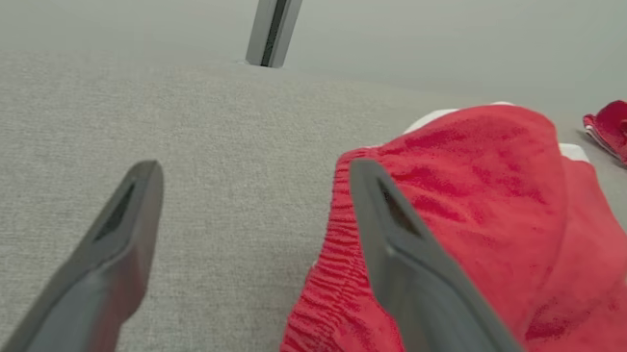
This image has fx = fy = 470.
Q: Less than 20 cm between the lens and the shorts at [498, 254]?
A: Yes
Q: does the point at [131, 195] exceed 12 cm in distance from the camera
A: No
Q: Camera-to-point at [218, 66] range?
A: 45.6 cm
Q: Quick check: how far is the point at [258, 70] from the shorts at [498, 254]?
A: 35.5 cm
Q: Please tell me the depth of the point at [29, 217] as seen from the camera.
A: 21.6 cm
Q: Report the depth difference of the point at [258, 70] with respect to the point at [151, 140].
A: 17.6 cm
